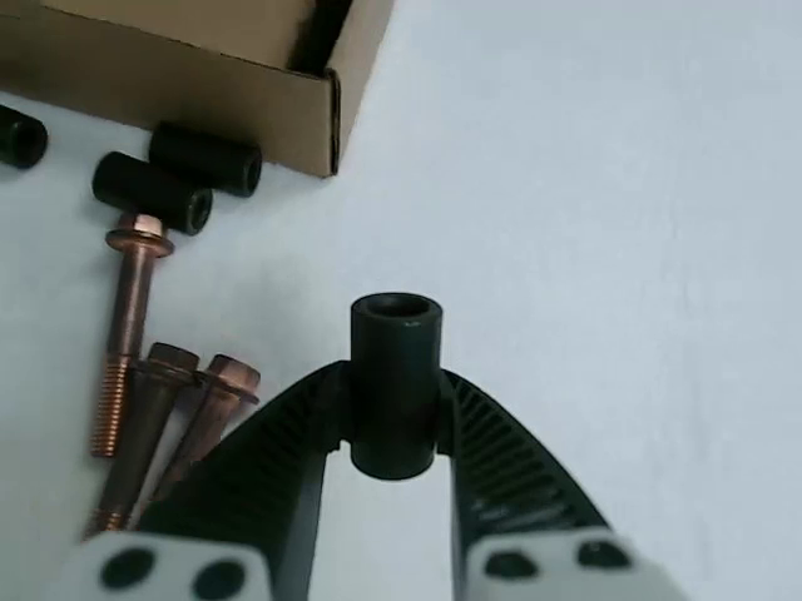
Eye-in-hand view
the upright black sleeve @ (397, 377) length:
2 inches
depth to the upright black sleeve @ (397, 377):
5 inches
